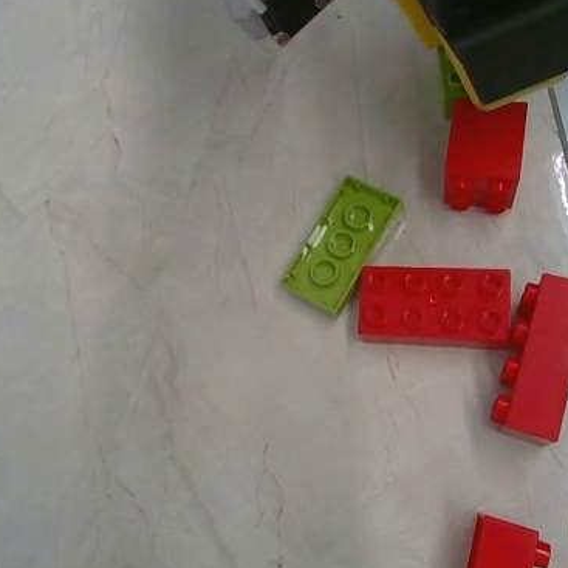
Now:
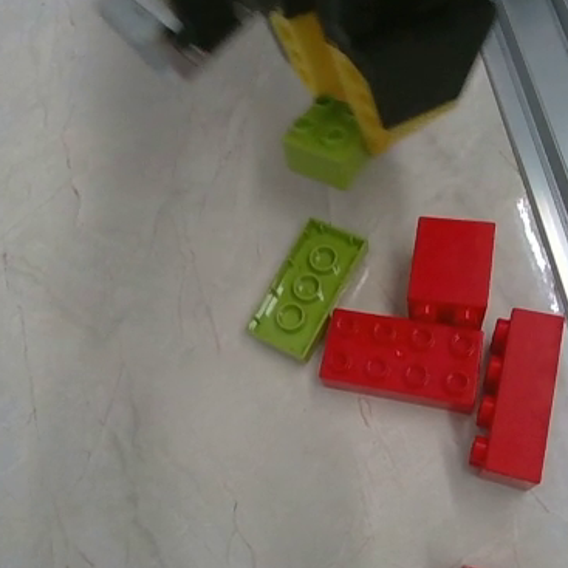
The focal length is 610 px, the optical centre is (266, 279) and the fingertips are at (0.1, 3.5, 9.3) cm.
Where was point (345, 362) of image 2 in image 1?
[379, 314]
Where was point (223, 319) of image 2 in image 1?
[258, 271]
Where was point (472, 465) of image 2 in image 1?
[493, 420]
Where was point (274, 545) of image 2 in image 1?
[301, 485]
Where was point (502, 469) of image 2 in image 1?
[521, 426]
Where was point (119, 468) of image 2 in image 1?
[158, 408]
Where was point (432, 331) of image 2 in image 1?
[463, 276]
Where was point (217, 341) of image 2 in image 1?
[252, 292]
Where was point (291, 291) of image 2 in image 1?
[326, 247]
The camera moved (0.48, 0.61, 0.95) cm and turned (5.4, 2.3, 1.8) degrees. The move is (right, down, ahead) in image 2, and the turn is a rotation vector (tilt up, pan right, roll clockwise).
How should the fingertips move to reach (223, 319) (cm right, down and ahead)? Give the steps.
Match in image 1: (258, 271)
Lens distortion: small
With the camera's turn undone = (258, 271) rotated by (-5.4, -2.3, -1.8) degrees = (234, 329)
Shift in x = 234 − 223 = 11 px
Pixels from centre = 234 − 266 = -32 px
Depth = (focal length × move right − pixels from centre × move ahead) ÷ shift = (610 × 0.48 − (-32) × 0.95) ÷ 11 = (292.8 − (-30.4)) ÷ 11 = 323.2 ÷ 11 = 29.4 cm
Right of the camera = (x − centre x) × depth ÷ focal length = (223 − 266) × 29.4 ÷ 610 = -2.1 cm
Down from the camera = (y − centre y) × depth ÷ focal length = (319 − 279) × 29.4 ÷ 610 = 1.9 cm
From the fingertips = (right, down, depth) − fingertips = (-2.1, 1.9, 29.4) − (0.1, 3.5, 9.3) = (-2.2, -1.6, 20.1) cm
Between the fingers? no
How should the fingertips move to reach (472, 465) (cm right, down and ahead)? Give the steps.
Match in image 1: (493, 420)
Lens distortion: small
With the camera's turn undone = (493, 420) rotated by (-5.4, -2.3, -1.8) degrees = (476, 473)
Shift in y = 473 − 465 = 8 px, too small to triangulate
Depth ≈ 22.9 cm
Right of the camera = (x − centre x) × depth ÷ focal length = (472 − 266) × 22.9 ÷ 610 = 7.7 cm
Down from the camera = (y − centre y) × depth ÷ focal length = (465 − 279) × 22.9 ÷ 610 = 7.0 cm
From the fingertips = (right, down, depth) − fingertips = (7.7, 7.0, 22.9) − (0.1, 3.5, 9.3) = (7.6, 3.5, 13.6) cm
Between the fingers? no
